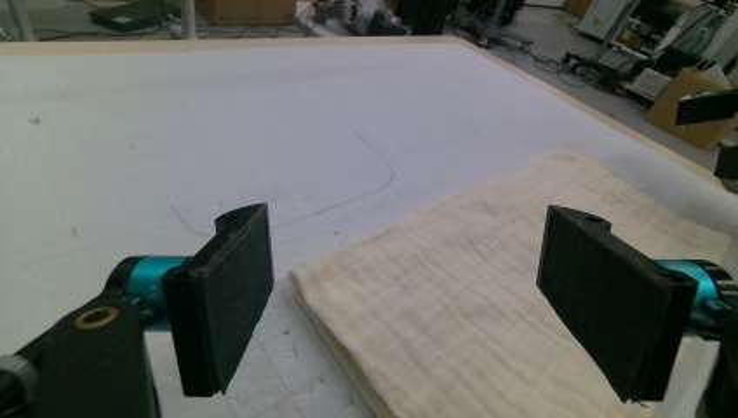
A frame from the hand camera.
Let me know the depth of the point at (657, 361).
Roughly 6.3 centimetres.
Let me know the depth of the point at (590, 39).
Roughly 409.9 centimetres.
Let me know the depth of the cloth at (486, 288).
Roughly 20.7 centimetres.
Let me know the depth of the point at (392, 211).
Roughly 23.7 centimetres.
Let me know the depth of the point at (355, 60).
Roughly 41.5 centimetres.
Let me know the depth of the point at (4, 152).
Roughly 20.0 centimetres.
